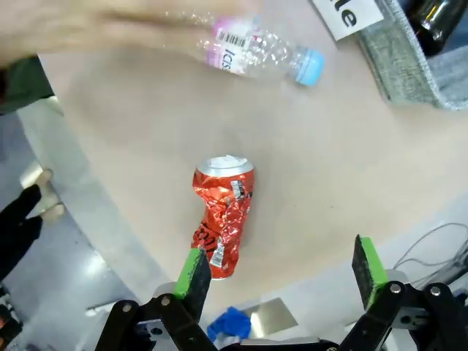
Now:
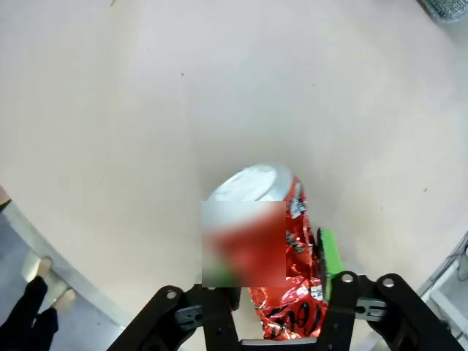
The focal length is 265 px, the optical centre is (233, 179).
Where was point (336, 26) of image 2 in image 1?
[302, 89]
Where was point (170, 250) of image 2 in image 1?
[165, 187]
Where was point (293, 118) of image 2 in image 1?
[256, 136]
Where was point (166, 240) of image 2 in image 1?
[165, 180]
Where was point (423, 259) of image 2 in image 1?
[322, 253]
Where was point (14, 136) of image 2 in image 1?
[86, 89]
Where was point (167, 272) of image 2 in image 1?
[159, 199]
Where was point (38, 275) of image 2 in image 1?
[36, 184]
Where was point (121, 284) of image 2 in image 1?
[128, 199]
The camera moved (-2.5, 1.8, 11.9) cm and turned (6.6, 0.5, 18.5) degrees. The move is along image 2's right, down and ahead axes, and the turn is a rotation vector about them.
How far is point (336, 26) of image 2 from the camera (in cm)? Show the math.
In image 1: (302, 89)
Lens distortion: too large to triangulate
Depth by eye ~ 13.8 cm
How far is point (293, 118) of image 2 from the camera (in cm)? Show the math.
In image 1: (256, 136)
Lens distortion: small
With the camera's turn undone = (256, 136) rotated by (-6.6, -0.5, -18.5) degrees = (244, 162)
Parallax in x = 244 - 293 = -49 px
Pixels from centre = 244 - 233 = 11 px
Depth = (focal length * move right - pixels from centre * move ahead) / parallax = (265 * (-2.5) - 11 * 11.9) / (-49) = (-662.5 - 130.9) / (-49) = -793.4 / (-49) = 16.2 cm
